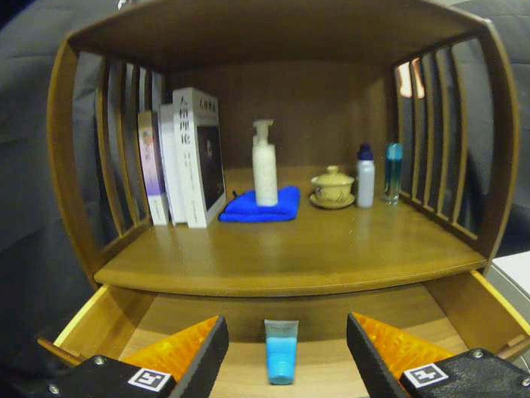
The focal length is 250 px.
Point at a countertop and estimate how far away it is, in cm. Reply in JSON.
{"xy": [291, 255], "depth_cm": 31.1}
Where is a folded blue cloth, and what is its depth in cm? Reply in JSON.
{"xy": [262, 214], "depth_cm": 42.8}
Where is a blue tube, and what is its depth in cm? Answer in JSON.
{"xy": [281, 351], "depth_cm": 25.2}
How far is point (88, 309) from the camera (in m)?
0.211
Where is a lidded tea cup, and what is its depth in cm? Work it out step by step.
Position in the image: (332, 187)
Edges: (312, 187), (351, 187)
Size in the image = 351 - 312 = 39 px
Actual size ≈ 7.5 cm
Distance = focal length × actual size / size in the image = 250 × 7.5 / 39 = 48.1 cm
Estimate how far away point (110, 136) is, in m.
0.309
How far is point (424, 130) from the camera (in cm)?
39.1
